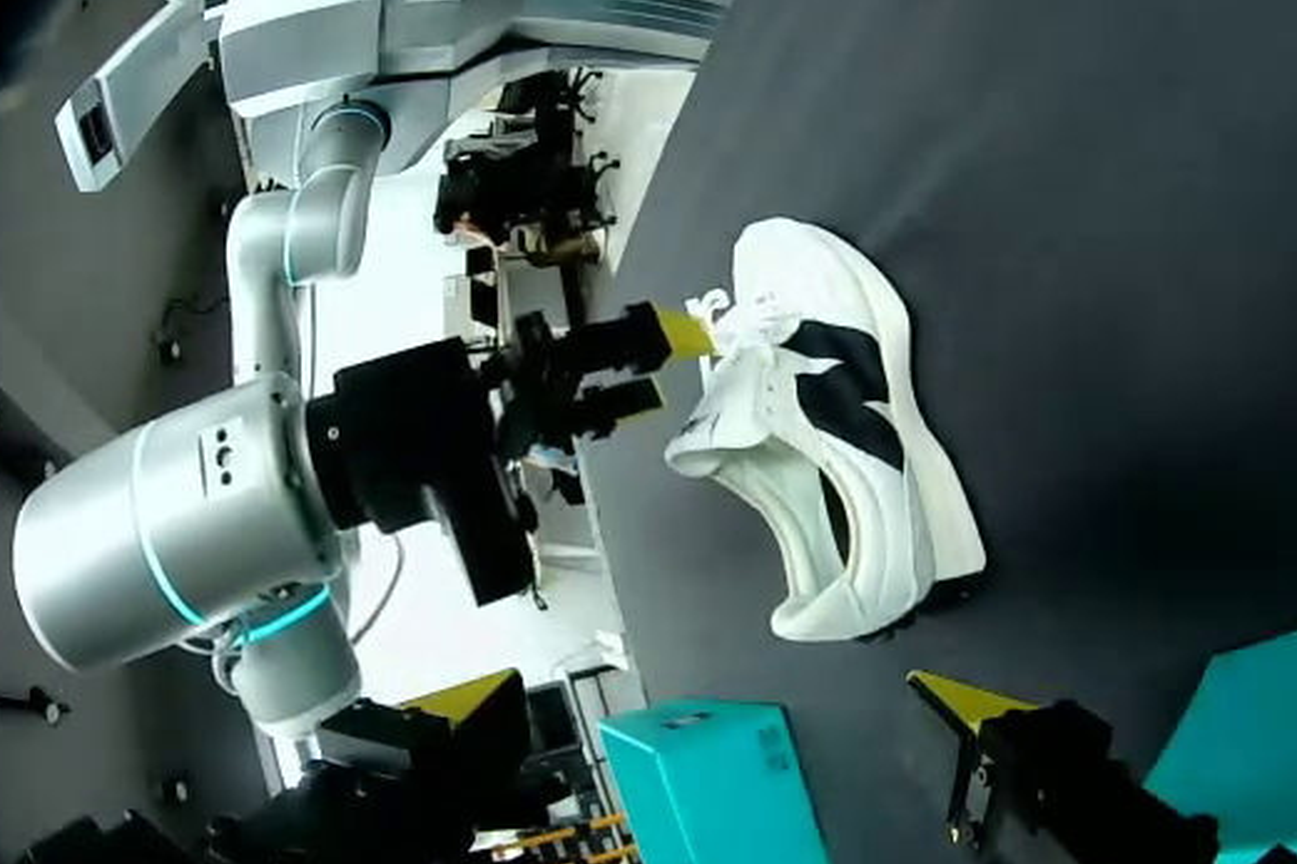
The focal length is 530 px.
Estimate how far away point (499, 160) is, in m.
2.705
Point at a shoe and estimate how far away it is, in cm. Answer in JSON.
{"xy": [810, 427], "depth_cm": 27.0}
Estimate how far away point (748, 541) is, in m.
0.525
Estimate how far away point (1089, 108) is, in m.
0.154
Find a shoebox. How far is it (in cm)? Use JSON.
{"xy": [710, 783], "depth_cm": 44.6}
